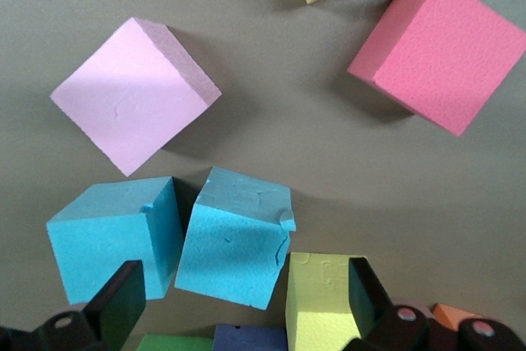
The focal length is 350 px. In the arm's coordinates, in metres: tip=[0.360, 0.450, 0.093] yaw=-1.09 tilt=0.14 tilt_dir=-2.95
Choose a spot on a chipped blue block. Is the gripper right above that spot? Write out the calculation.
Chipped blue block: at (241, 225)
Spot straight below the gripper: (252, 224)
Error right in the picture ~ -0.007 m
Error up in the picture ~ -0.001 m
Picture right, in the arm's axes = (cos(yaw), sin(yaw)) = (cos(-1.09), sin(-1.09)) = (0.462, -0.887)
Picture up, in the arm's axes = (-sin(yaw), cos(yaw)) = (0.887, 0.462)
Move = error right * picture right + error up * picture up = -0.007 * (0.462, -0.887) + (-0.001) * (0.887, 0.462) = (-0.004, 0.006) m
Goal = tip + move = (0.360, 0.450) + (-0.004, 0.006) = (0.356, 0.456) m
Distance to move = sqrt((-0.004)**2 + 0.006**2) = 0.007 m
Lined up (within 0.02 m)? 0.007 < 0.02, so yes
